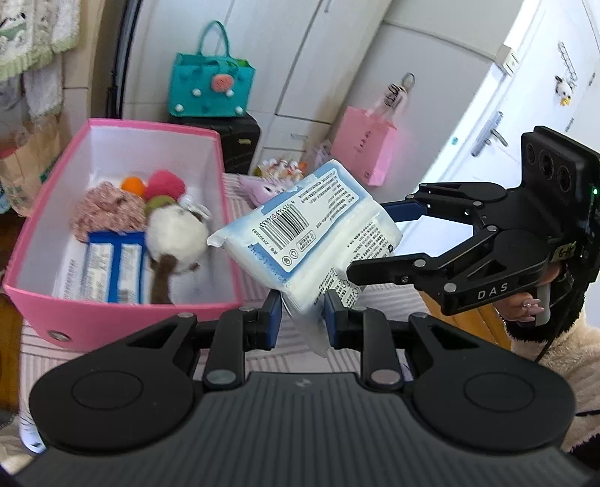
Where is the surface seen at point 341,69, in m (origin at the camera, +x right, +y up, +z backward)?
(0.189, 0.779, -1.185)

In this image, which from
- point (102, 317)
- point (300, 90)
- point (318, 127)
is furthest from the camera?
point (318, 127)

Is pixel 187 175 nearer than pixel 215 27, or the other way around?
pixel 187 175

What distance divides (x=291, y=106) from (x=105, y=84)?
3.032 feet

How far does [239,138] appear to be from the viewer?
0.99 metres

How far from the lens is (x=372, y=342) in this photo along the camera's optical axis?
0.259ft

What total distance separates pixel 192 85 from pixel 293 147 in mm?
718

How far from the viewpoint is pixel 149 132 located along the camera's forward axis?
34.4 cm

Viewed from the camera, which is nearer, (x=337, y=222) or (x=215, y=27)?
(x=337, y=222)

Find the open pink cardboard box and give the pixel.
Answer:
[124,311]

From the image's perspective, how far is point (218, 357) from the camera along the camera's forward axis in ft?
0.23

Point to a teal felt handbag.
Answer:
(210,86)

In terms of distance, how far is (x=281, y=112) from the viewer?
4.082ft

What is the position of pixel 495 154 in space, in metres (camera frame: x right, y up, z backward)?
(0.837, 0.331, -0.970)

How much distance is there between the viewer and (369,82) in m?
1.19

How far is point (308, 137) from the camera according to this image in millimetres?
1428

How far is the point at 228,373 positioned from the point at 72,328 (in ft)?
0.68

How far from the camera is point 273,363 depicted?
0.934 feet

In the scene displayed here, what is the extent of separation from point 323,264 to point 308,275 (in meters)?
0.01
